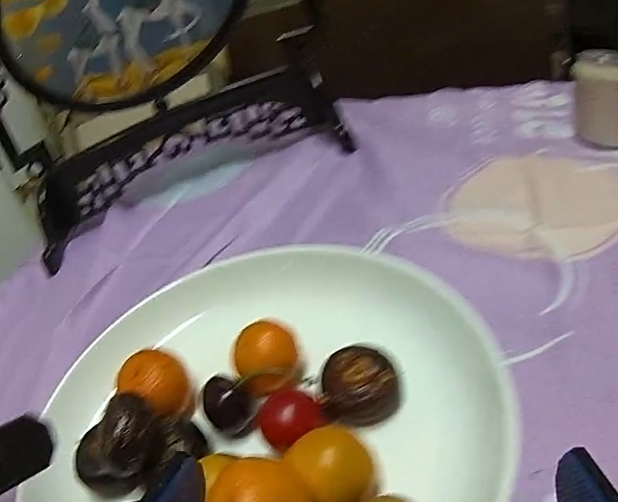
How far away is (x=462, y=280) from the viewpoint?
0.279m

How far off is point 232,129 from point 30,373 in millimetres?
350

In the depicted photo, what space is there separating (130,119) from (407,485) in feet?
4.476

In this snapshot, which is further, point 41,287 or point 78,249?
point 78,249

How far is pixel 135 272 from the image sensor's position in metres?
0.416

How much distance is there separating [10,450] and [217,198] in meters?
0.402

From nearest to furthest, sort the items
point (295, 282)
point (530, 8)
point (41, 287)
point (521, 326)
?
point (521, 326), point (295, 282), point (41, 287), point (530, 8)

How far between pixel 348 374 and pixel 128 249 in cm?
33.9

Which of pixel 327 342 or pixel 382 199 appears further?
pixel 382 199

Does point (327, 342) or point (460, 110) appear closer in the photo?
point (327, 342)

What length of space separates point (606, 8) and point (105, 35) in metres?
3.166

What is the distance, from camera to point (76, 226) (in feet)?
1.871

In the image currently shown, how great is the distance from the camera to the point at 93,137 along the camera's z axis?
1.364 metres

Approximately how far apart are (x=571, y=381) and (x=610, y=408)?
2.5cm

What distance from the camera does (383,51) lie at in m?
1.075

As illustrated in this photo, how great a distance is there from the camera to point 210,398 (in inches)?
8.58

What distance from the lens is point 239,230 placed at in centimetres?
40.8

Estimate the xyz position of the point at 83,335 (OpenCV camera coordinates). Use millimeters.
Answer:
(-189, 61, 352)

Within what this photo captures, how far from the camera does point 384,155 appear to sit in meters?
0.467

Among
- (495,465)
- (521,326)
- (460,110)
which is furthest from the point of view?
(460,110)

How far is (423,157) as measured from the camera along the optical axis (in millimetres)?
440

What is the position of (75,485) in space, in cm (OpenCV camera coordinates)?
(-13.7, 12.2, 21.4)

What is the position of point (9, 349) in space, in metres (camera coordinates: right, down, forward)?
(-0.301, 0.081, 0.387)
